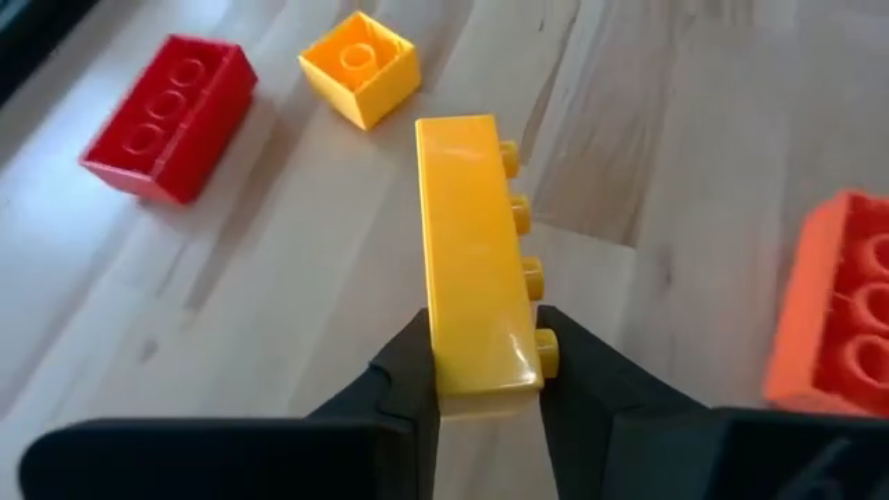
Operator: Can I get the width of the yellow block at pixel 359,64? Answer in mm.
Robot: I'd say 37 mm.
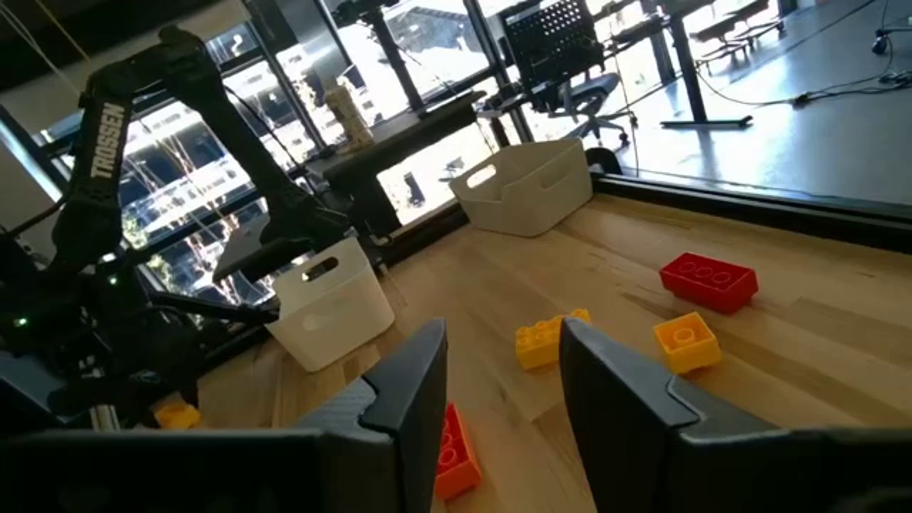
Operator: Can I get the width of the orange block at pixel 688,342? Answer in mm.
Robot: I'd say 32 mm.
